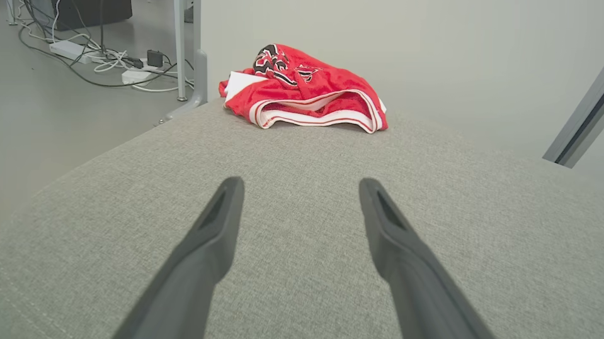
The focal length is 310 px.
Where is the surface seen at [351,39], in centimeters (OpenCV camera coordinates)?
(12.2, -32.3, 75.2)

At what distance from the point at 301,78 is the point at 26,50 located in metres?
1.80

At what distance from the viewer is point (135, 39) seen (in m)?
1.68

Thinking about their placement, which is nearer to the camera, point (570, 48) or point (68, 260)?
point (68, 260)

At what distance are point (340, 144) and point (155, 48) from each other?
62.76 inches

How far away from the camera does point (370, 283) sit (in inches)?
8.39

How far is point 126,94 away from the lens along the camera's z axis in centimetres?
128.8

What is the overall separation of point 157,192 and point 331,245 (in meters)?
0.15

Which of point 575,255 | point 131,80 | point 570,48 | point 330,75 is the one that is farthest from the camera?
point 131,80

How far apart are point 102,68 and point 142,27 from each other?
1.832 feet

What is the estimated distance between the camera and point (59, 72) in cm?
137.0

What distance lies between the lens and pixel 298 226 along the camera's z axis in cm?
24.7

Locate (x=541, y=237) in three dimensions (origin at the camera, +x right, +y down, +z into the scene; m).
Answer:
(0.217, 0.062, 0.266)

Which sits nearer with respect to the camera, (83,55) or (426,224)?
(426,224)

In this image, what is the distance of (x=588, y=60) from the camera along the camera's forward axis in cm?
56.9

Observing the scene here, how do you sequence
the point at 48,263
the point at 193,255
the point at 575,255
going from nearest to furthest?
the point at 193,255
the point at 48,263
the point at 575,255

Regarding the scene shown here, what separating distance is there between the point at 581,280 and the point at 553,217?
0.265ft

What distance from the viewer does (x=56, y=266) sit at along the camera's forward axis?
0.20 meters

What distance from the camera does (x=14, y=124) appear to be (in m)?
1.05

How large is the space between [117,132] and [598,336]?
1.26 meters

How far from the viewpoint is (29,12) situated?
1599mm

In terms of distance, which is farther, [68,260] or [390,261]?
[68,260]

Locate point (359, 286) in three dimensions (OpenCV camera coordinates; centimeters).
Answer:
(4.0, 8.1, 21.1)
